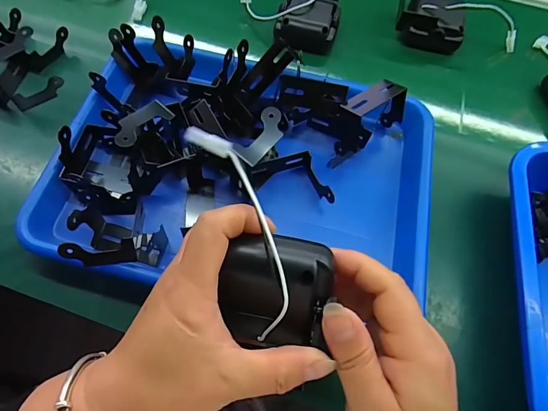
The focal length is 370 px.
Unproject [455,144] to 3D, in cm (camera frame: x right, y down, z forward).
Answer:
(19.1, -6.5, 41.4)

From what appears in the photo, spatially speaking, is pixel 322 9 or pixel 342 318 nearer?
pixel 342 318

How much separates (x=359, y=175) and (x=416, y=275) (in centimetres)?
11.6

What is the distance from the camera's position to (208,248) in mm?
181

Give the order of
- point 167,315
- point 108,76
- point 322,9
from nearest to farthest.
1. point 167,315
2. point 108,76
3. point 322,9

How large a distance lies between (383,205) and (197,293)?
0.23 m

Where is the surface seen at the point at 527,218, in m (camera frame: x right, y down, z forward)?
(0.201, 0.011, 0.317)

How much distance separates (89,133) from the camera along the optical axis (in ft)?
1.09

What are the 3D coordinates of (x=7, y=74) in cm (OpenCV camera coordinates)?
(-29.2, -14.3, 38.1)

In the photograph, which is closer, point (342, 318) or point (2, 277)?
point (342, 318)

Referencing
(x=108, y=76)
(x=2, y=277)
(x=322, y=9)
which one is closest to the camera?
(x=2, y=277)

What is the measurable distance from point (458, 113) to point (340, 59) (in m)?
0.15

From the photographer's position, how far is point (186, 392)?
0.562 ft

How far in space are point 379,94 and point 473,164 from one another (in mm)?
137

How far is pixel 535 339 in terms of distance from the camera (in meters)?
0.28

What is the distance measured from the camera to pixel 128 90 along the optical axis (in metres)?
0.38

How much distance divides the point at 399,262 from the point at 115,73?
328mm

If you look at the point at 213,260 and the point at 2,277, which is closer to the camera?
the point at 213,260

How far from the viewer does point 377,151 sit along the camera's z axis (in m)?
0.39

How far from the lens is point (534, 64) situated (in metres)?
0.47

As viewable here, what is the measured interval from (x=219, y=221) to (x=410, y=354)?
110 mm

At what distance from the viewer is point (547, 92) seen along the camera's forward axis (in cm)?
44.4

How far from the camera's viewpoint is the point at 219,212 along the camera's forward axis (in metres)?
0.19
